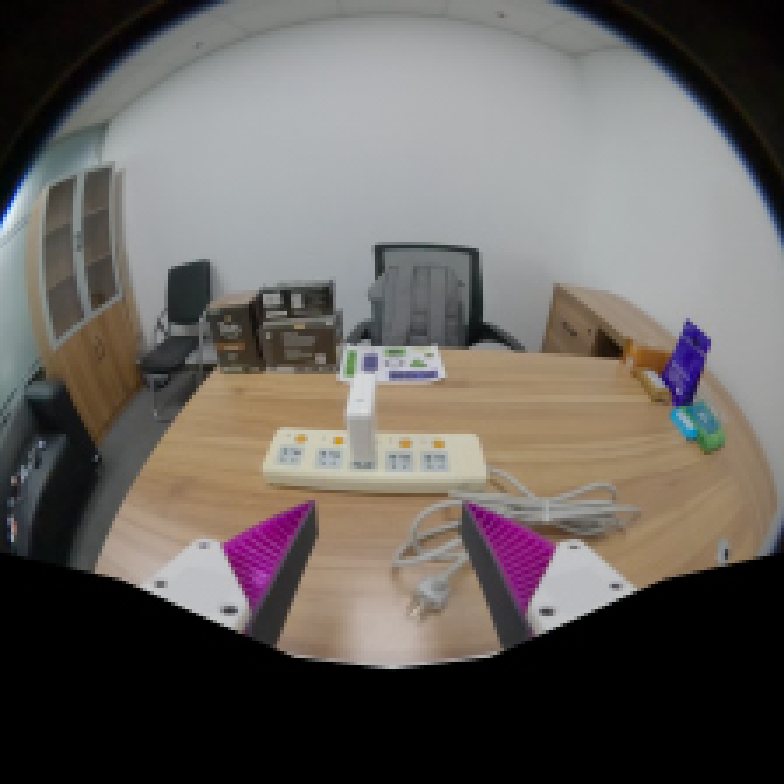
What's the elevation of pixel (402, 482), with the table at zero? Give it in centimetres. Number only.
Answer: 2.4
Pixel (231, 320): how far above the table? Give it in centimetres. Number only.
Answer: 11.9
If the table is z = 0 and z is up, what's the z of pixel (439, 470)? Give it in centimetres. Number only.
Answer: 3.2
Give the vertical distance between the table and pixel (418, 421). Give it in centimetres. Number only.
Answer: 0.0
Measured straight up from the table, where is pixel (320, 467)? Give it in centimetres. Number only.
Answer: 3.2
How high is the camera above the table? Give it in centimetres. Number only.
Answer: 29.9
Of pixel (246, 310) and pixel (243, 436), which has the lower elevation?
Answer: pixel (243, 436)
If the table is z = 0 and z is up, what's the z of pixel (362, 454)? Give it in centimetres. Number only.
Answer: 5.2
